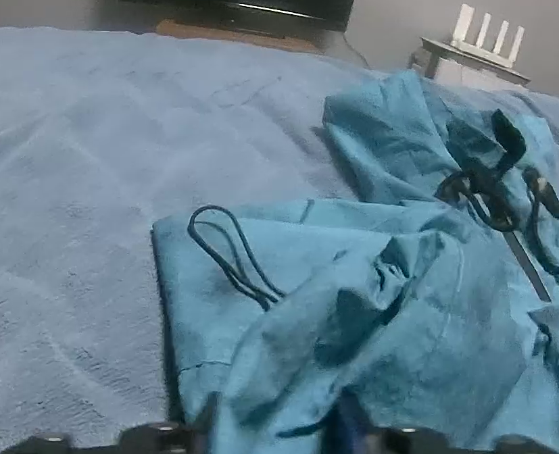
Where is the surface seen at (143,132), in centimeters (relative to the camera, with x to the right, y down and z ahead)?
(-12.4, -8.8, 44.4)

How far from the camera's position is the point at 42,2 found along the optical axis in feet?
5.15

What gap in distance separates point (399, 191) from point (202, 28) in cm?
134.2

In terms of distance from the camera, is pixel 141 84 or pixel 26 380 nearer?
pixel 26 380

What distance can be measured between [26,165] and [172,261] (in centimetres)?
17.7

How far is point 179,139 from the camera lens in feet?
1.47

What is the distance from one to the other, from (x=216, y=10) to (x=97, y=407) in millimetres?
1628

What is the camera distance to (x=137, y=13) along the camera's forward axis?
1.65 m

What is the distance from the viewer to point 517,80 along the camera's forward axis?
170.3 centimetres

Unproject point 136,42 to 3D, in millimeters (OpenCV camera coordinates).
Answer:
(-226, -301, 745)

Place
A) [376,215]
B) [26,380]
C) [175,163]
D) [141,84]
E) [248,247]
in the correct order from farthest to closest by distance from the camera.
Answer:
[141,84] > [175,163] > [376,215] > [248,247] > [26,380]

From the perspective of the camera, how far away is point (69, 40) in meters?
0.70

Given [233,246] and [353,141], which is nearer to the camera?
[233,246]

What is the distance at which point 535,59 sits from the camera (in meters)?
1.85

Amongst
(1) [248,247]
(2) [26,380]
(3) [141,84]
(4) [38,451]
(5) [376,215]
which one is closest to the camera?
(4) [38,451]

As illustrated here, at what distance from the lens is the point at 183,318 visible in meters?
0.21

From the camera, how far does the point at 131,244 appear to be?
27.7 centimetres

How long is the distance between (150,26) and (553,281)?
5.453 feet

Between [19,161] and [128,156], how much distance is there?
9.0 cm

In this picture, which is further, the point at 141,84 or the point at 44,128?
the point at 141,84

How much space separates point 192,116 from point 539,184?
1.167 feet

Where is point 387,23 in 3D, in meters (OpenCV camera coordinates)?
(0.401, -0.776, 1.757)

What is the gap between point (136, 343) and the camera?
207 mm
